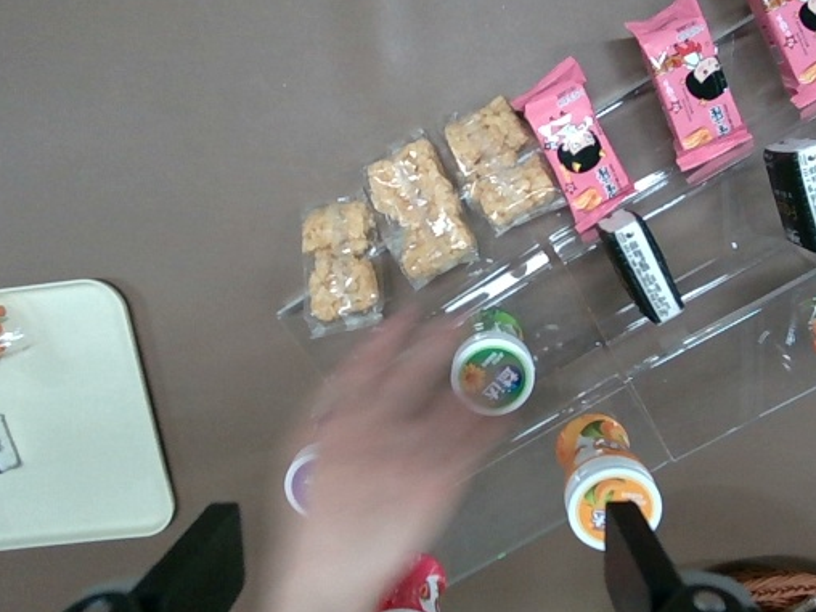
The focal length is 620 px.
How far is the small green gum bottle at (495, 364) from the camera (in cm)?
41.6
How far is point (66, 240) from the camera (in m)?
0.57
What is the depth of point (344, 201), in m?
0.55
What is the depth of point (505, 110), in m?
0.51
